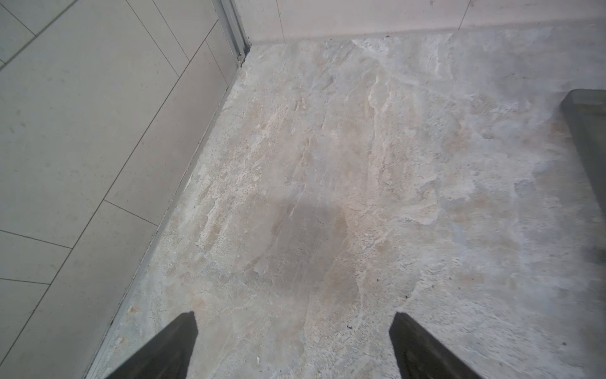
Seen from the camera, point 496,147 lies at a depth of 0.237 m.
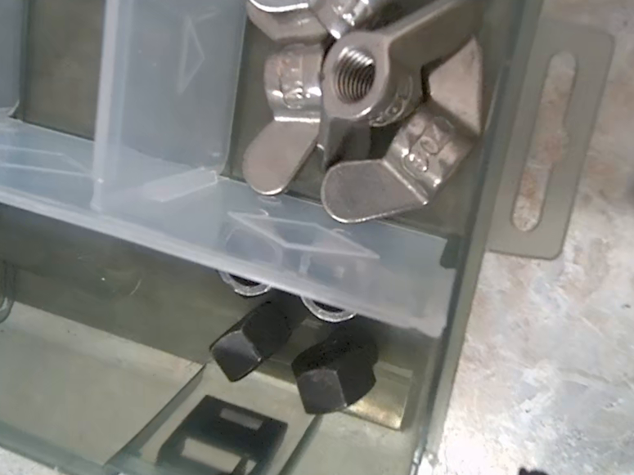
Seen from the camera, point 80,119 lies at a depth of 0.180 m.
